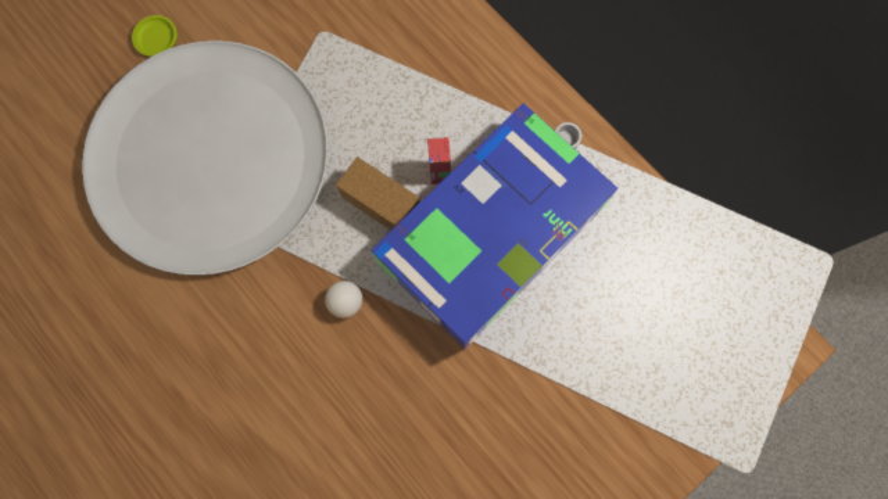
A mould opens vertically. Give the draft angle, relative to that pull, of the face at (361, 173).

about 90°

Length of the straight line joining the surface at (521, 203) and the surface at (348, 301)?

about 20.8 cm

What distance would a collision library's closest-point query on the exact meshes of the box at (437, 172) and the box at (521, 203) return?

about 0.7 cm

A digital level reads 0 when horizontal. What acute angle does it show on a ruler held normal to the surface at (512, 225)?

about 90°

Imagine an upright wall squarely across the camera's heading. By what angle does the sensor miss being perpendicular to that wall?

about 12°

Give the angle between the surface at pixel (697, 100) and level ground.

about 90°

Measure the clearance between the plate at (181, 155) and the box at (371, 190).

about 2.2 cm

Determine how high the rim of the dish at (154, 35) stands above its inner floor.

about 0.8 cm

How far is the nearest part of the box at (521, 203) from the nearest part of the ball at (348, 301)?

about 3.5 cm

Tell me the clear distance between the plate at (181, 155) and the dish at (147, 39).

about 1.0 cm

